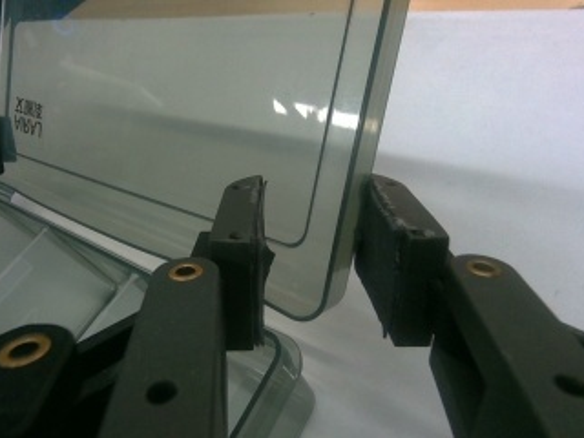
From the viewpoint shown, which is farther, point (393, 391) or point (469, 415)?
point (393, 391)

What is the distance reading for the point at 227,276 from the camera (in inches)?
2.93

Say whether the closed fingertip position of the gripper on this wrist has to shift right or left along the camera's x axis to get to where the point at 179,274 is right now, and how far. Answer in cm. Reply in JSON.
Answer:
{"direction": "left", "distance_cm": 2.6}

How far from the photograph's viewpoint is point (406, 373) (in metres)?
0.115

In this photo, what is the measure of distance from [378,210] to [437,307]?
23 millimetres

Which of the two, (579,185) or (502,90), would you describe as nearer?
(579,185)

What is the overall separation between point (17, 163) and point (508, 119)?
223 mm

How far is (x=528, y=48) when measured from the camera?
182 millimetres

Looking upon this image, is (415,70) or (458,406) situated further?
(415,70)

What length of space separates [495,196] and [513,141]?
0.092ft

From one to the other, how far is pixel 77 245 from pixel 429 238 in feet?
0.387

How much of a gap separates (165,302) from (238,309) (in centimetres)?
1.7

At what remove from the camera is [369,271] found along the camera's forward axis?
0.094m

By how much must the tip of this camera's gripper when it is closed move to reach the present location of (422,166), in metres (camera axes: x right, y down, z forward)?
(0.045, -0.027, 0.045)

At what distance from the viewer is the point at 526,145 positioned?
150mm

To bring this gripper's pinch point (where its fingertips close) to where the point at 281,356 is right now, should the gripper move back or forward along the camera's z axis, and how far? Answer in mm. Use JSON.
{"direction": "back", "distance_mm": 30}

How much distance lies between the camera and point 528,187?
5.47 inches

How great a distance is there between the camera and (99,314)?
15.4 centimetres

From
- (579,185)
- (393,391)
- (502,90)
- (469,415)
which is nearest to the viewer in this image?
(469,415)

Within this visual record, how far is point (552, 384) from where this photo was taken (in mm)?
49

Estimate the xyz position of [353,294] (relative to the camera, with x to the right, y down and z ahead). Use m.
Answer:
(0.020, 0.026, 0.134)

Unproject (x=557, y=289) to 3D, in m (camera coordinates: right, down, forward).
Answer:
(0.077, 0.020, 0.116)

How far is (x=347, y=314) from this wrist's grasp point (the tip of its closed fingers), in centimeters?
3.3

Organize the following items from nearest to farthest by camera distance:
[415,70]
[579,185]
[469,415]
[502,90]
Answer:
[469,415] < [579,185] < [502,90] < [415,70]

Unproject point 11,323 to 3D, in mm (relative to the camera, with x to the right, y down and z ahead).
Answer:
(-94, 35, 129)

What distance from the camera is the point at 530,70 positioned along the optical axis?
174 mm

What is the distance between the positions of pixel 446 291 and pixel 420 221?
1.4cm
